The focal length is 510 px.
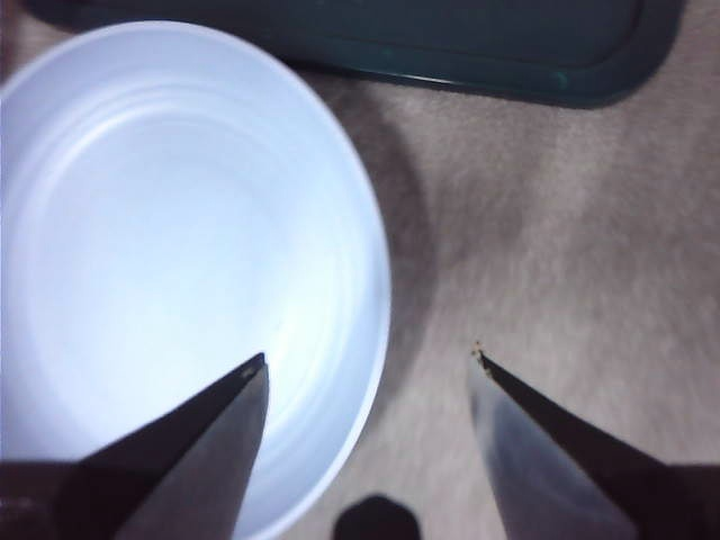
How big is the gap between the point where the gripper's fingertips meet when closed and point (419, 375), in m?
0.07

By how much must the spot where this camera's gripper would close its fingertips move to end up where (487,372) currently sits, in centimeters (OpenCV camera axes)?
(2.6, -0.5, -0.6)

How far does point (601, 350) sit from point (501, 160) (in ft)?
0.24

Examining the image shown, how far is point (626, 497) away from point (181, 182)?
0.20 meters

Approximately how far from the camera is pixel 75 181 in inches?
8.66

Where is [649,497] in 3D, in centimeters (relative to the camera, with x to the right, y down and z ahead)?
(3.5, 2.9, 6.3)

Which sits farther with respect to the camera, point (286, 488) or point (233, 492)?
point (286, 488)

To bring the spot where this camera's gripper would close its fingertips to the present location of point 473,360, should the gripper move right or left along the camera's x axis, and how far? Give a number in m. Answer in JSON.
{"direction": "right", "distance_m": 0.026}

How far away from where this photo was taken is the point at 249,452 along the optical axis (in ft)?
0.37

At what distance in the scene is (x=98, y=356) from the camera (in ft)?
0.73

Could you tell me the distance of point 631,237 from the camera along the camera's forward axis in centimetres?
17.1

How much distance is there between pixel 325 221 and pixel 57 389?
146 millimetres

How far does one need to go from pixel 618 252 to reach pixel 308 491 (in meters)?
0.13

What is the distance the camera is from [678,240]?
0.550ft

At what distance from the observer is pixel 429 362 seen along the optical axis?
0.19 metres

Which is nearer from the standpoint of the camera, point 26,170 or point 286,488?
point 286,488

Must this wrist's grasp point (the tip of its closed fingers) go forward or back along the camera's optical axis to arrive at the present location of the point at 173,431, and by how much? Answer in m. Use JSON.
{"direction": "back", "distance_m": 0.034}

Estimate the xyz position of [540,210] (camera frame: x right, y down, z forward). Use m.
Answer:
(0.060, -0.020, 0.178)

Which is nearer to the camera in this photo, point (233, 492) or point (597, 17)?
point (233, 492)

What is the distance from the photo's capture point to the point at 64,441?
0.734ft

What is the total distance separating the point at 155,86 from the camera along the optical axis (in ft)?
0.66

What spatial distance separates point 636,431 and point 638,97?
0.367 feet

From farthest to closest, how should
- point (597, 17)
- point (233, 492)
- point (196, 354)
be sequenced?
point (196, 354)
point (597, 17)
point (233, 492)

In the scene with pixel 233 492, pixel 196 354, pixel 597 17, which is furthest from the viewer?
pixel 196 354

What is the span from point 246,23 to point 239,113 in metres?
0.04

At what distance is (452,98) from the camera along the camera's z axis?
0.19 metres

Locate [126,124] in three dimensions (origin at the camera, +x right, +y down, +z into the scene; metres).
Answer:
(-0.100, -0.060, 0.211)
